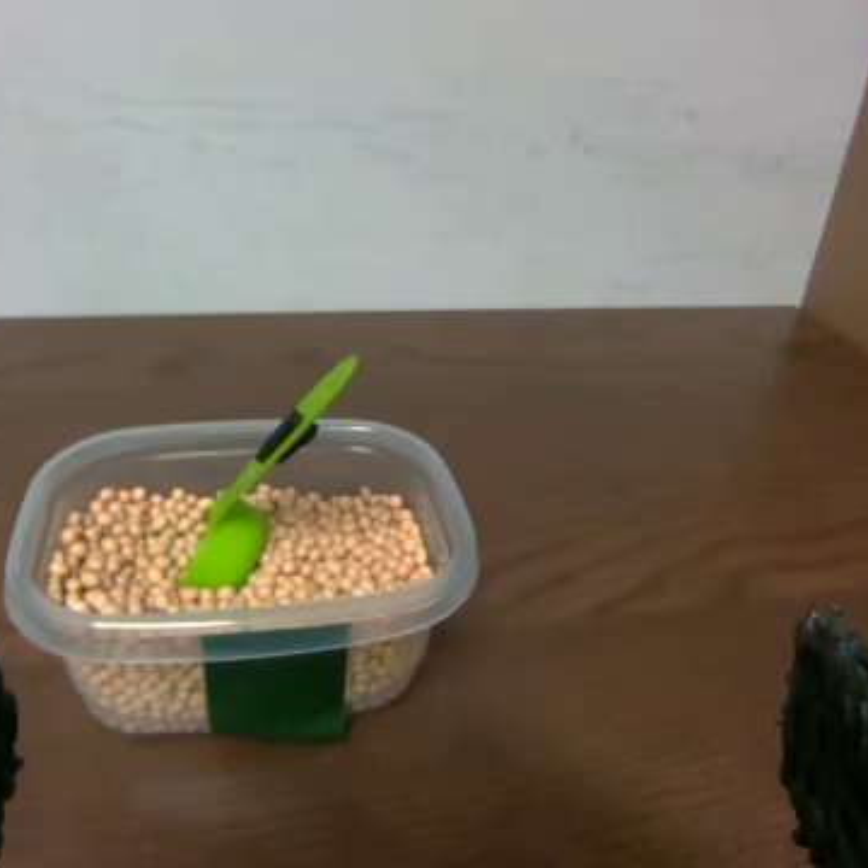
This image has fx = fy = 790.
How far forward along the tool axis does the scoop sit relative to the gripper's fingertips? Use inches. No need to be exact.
Roughly 7 in

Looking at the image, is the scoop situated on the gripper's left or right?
Left

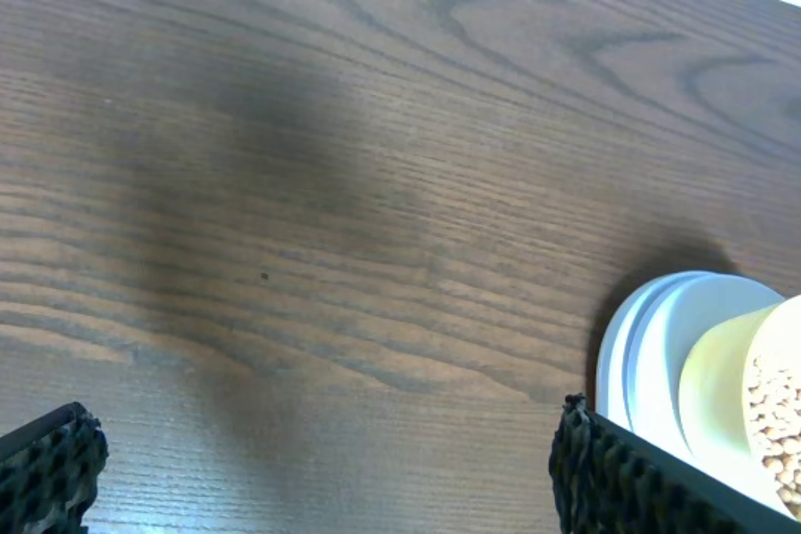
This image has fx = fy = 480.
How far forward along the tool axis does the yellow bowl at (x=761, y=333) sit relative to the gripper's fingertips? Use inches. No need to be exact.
Roughly 5 in

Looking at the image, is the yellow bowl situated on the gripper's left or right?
Right

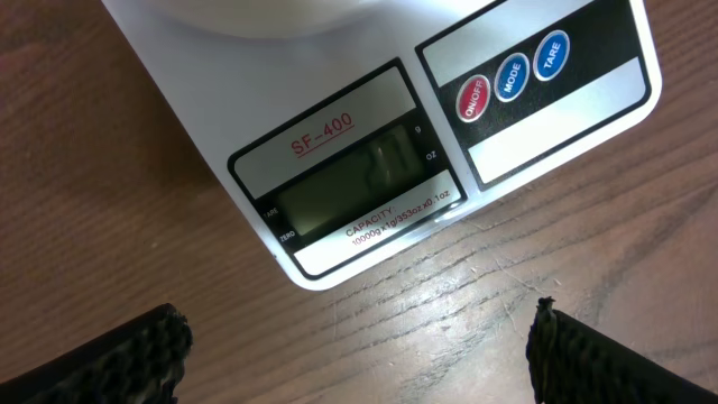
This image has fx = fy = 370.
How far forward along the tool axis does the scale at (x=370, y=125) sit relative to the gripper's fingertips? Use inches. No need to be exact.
Roughly 2 in

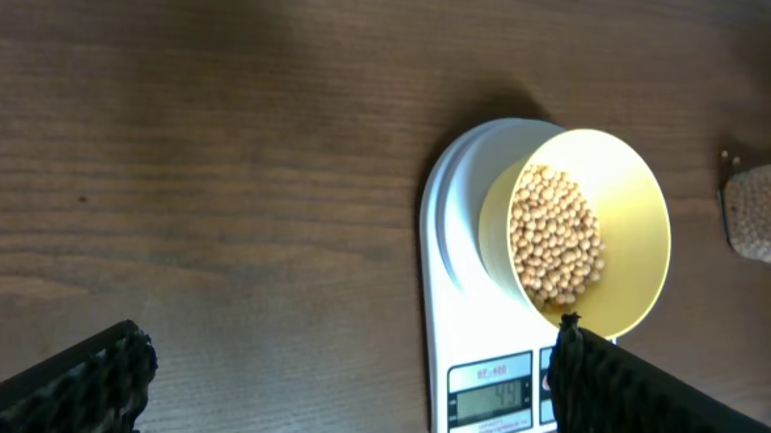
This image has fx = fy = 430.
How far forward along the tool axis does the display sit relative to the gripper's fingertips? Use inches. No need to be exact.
Roughly 5 in

